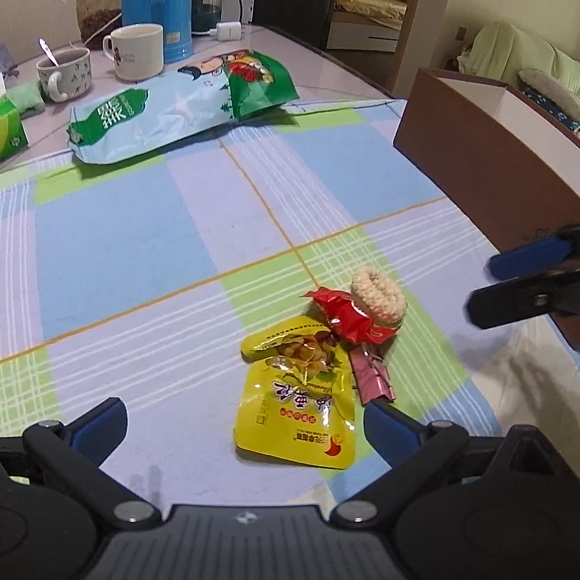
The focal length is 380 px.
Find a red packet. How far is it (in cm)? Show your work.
Location: (346, 317)
Endpoints: (310, 291), (382, 342)
Size in the image = √((382 - 310)² + (342 - 291)²) = 88 px
Actual size ≈ 6.3 cm
Distance from the camera = focal length · actual size / size in the image = 380 · 6.3 / 88 = 27.2 cm
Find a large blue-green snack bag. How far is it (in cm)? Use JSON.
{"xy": [176, 112], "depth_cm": 38.3}
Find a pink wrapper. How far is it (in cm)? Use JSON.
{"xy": [372, 378], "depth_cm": 24.5}
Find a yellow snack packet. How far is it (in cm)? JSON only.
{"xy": [295, 408], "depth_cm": 23.5}
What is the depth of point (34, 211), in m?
0.33
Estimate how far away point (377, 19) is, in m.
2.56
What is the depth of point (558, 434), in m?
0.24
